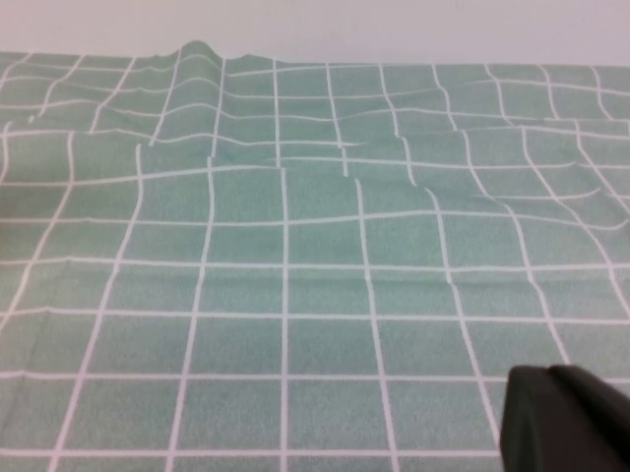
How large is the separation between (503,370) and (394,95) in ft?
0.996

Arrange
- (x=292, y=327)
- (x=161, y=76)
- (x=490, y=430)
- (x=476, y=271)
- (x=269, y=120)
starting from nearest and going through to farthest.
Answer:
(x=490, y=430) < (x=292, y=327) < (x=476, y=271) < (x=269, y=120) < (x=161, y=76)

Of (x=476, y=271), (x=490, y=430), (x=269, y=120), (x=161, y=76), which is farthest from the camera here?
(x=161, y=76)

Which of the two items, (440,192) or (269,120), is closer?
(440,192)

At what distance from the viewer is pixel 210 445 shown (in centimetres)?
26.3

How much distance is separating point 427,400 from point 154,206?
212mm

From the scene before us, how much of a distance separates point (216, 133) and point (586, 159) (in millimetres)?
285

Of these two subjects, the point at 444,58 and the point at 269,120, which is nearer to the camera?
the point at 269,120

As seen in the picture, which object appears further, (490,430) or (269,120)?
(269,120)

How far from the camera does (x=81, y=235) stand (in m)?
0.364

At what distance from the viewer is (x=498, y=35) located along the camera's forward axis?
1.823 ft

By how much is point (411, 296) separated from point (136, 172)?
0.204m

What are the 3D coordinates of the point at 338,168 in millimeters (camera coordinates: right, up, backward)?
(22, 54, -433)

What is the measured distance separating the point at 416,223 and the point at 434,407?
5.18 inches

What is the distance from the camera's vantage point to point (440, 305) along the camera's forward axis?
1.106 feet

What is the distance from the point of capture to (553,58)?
567mm

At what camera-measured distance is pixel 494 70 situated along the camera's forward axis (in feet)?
1.828

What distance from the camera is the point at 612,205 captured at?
0.414 meters

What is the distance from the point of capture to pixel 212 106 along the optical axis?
0.495 m

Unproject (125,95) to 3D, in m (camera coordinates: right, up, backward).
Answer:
(-0.157, 0.127, -0.516)

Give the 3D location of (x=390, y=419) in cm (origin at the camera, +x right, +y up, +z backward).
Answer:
(3.9, -8.2, -27.9)

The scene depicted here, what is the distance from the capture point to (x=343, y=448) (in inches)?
10.45

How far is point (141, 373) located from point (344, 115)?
30.1 cm
